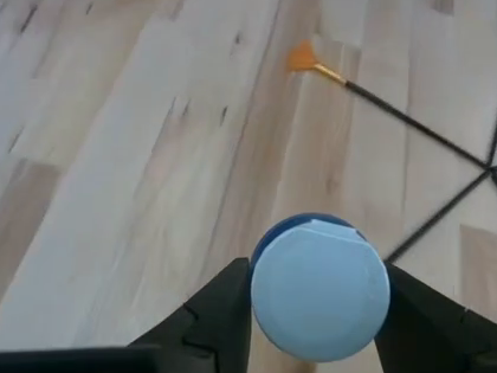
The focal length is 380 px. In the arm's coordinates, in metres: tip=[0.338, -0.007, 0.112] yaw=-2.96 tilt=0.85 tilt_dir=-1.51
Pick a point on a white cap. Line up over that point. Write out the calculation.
White cap: at (320, 285)
Going straight down, the gripper lands at: (321, 275)
Offset right in the picture ≈ -0.007 m
Offset up in the picture ≈ -0.012 m
Picture right, in the arm's axes = (cos(yaw), sin(yaw)) = (cos(-2.96), sin(-2.96)) = (-0.984, -0.181)
Picture up, in the arm's axes = (-sin(yaw), cos(yaw)) = (0.181, -0.984)
Move = offset right × picture right + offset up × picture up = -0.007 × (-0.984, -0.181) + (-0.012) × (0.181, -0.984) = (0.005, 0.013) m
New position = tip + move = (0.338, -0.007) + (0.005, 0.013) = (0.343, 0.006) m
Distance to move = √(0.005² + 0.013²) = 0.014 m
Lined up before moving (within 0.02 m)? 0.014 < 0.02, so yes
